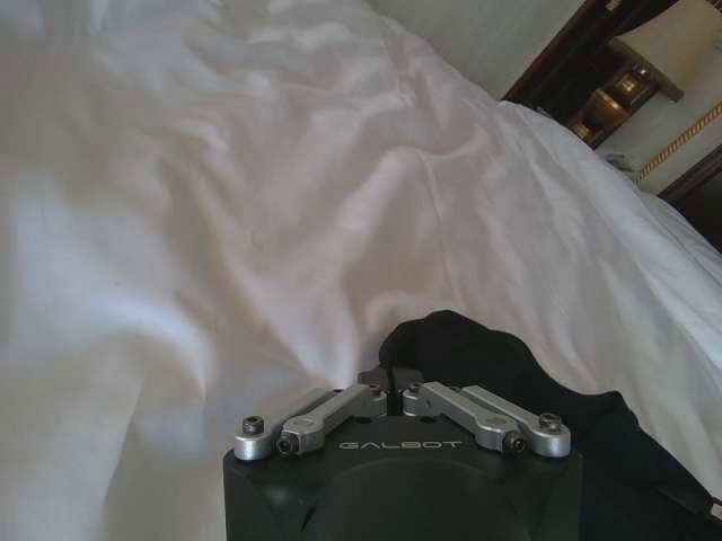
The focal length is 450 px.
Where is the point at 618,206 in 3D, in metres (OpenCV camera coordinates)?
(0.617, -0.168, 1.066)

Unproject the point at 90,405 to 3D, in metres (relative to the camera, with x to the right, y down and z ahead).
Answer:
(-0.094, 0.045, 0.153)

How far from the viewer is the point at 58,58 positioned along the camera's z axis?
27.9 cm

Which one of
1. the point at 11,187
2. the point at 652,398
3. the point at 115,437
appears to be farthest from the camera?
the point at 652,398

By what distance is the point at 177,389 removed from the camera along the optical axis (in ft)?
0.560

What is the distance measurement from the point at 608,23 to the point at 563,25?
0.945 feet

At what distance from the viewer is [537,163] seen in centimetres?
95.2

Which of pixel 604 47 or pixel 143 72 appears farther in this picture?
pixel 604 47

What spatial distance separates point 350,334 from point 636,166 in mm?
2424

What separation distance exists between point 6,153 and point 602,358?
512 millimetres

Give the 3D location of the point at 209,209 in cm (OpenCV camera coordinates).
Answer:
(-9.2, -4.0, 26.5)

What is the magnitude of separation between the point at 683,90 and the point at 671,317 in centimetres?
177.1

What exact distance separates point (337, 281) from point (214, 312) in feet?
0.297

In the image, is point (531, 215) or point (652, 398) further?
point (531, 215)

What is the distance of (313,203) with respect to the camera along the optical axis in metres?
0.328

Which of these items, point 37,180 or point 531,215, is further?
point 531,215

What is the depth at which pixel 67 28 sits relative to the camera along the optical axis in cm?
29.7

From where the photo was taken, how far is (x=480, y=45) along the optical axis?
312.9 cm

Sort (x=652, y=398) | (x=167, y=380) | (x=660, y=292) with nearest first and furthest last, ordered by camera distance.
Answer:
(x=167, y=380), (x=652, y=398), (x=660, y=292)

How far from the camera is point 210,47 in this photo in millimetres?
390

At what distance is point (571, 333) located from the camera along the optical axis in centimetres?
45.4

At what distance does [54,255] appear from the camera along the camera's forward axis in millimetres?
186

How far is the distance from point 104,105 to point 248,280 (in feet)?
0.524
